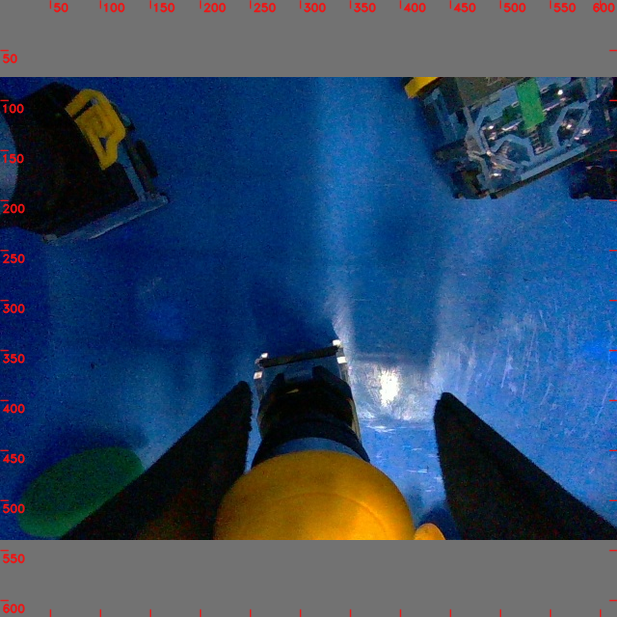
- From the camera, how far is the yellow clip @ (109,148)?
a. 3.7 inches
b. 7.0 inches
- a
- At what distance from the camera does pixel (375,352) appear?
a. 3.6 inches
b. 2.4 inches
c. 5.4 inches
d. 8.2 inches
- c
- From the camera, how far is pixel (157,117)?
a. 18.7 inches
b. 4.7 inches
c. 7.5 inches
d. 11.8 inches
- b
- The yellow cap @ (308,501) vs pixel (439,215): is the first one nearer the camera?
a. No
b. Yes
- b
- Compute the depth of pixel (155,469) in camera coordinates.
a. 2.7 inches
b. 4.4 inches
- a
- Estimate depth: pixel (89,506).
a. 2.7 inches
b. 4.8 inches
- b
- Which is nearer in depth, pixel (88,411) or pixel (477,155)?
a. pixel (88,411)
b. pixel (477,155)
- b
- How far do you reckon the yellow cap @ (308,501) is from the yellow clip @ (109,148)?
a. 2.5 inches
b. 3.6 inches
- b
